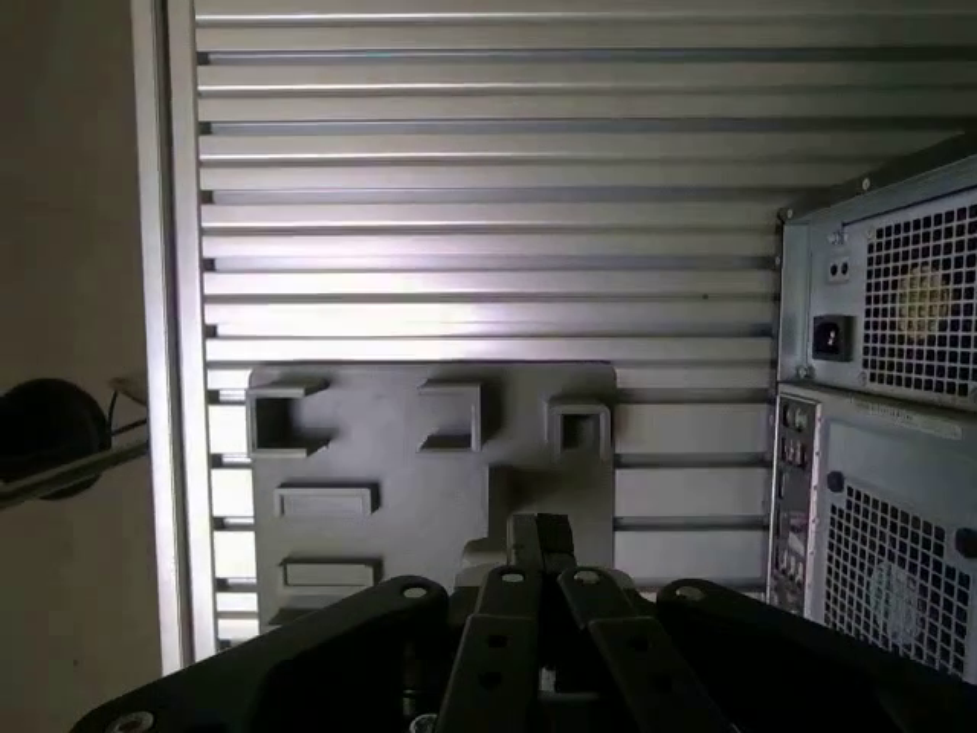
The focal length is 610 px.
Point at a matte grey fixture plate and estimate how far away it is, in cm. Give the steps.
Pixel: (388, 464)
Edge pixels: (255, 498), (612, 476)
Size in the image = √((612 − 255)² + (498 − 476)²) = 358 px
True size ≈ 21.4 cm
Distance from the camera = focal length × true size ÷ size in the image = 610 × 21.4 ÷ 358 = 36.5 cm
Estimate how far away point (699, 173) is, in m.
0.347
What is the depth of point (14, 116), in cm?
113.2
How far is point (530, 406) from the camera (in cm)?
35.6
